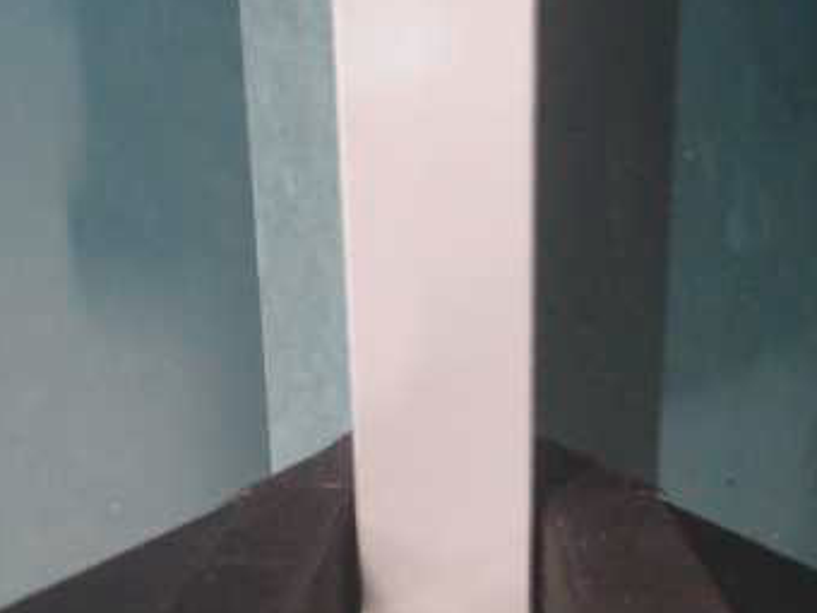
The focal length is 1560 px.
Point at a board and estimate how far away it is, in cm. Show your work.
Pixel: (433, 277)
Opposite edges: (349, 359), (532, 359)
Apparent span = 532 − 349 = 183 px
Physical span ≈ 1.4 cm
Depth = focal length × physical span ÷ apparent span = 1560 × 1.4 ÷ 183 = 11.9 cm
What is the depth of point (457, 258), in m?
0.121
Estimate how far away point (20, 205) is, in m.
0.176
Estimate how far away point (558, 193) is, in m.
0.172
